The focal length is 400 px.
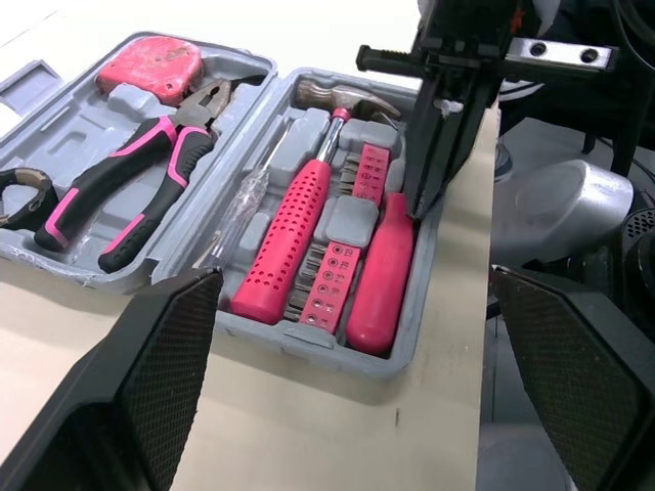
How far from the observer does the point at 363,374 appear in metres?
0.16

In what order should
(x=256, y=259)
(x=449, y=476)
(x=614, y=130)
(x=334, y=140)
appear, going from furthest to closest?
(x=614, y=130)
(x=334, y=140)
(x=256, y=259)
(x=449, y=476)

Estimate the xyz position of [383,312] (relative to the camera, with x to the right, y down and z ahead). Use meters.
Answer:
(0.024, 0.029, 0.176)

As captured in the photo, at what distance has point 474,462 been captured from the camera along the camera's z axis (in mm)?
155

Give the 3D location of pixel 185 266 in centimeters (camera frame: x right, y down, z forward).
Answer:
(-6.7, 1.0, 19.2)

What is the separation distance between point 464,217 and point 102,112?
0.23 metres

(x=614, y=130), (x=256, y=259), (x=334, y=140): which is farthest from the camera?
(x=614, y=130)

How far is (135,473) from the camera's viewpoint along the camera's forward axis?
6.1cm

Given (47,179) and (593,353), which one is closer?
(593,353)

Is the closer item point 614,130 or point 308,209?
point 308,209

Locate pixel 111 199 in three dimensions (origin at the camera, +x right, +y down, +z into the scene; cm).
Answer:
(-11.9, -2.5, 22.0)

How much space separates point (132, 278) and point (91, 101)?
0.495 ft

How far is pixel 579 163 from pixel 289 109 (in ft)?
0.83

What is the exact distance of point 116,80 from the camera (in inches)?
10.45

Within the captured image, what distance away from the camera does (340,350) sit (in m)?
0.17

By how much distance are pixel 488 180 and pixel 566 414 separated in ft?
0.61

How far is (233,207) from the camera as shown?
8.29 inches

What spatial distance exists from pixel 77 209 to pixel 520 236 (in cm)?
34.7

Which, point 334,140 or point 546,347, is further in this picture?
point 334,140

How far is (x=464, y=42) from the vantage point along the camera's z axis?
0.528 feet

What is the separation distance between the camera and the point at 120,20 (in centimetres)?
34.3

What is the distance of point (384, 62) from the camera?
0.694 feet

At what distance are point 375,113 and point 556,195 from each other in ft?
0.61
